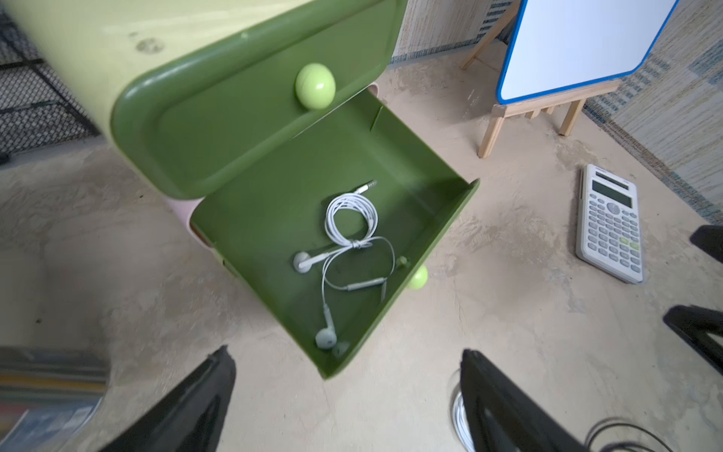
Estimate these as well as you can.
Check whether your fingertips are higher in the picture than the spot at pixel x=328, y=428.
Yes
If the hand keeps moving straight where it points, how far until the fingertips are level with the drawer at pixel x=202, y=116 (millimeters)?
57 millimeters
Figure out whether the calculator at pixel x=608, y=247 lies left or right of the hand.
Right
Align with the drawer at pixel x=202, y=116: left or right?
Left
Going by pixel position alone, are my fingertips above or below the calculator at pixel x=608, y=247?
Below
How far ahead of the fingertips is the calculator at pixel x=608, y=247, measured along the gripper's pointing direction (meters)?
0.224 meters
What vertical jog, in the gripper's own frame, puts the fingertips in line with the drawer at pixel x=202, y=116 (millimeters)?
75 millimeters up
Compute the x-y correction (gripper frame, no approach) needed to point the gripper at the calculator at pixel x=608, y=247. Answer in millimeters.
348 millimeters to the right and 96 millimeters down
